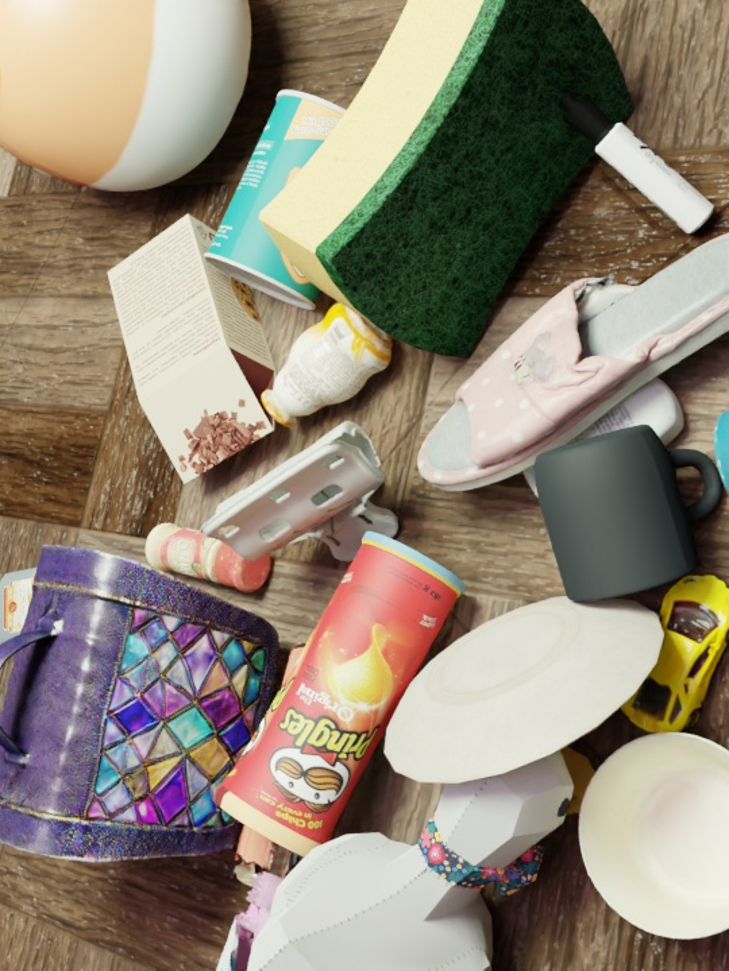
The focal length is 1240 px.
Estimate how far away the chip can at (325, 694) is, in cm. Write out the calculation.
Edges: (423, 555), (262, 837)
True size parallel to the image plane ≈ 22.6 cm
Apparent size = √((423 - 262)² + (837 - 555)²) = 325 px
Depth = focal length × true size / apparent size = 1240 × 22.6 / 325 = 86.2 cm
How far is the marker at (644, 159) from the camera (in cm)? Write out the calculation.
Edges: (564, 98), (704, 223)
True size parallel to the image plane ≈ 12.8 cm
Apparent size = √((704 - 564)² + (223 - 98)²) = 188 px
Depth = focal length × true size / apparent size = 1240 × 12.8 / 188 = 84.4 cm
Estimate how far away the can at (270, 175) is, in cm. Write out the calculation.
Edges: (336, 103), (255, 289)
True size parallel to the image plane ≈ 16.4 cm
Apparent size = √((336 - 255)² + (289 - 103)²) = 203 px
Depth = focal length × true size / apparent size = 1240 × 16.4 / 203 = 100.2 cm
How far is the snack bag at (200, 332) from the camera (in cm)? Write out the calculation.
Edges: (138, 248), (246, 446)
True size parallel to the image plane ≈ 19.0 cm
Apparent size = √((246 - 138)² + (446 - 248)²) = 226 px
Depth = focal length × true size / apparent size = 1240 × 19.0 / 226 = 104.2 cm
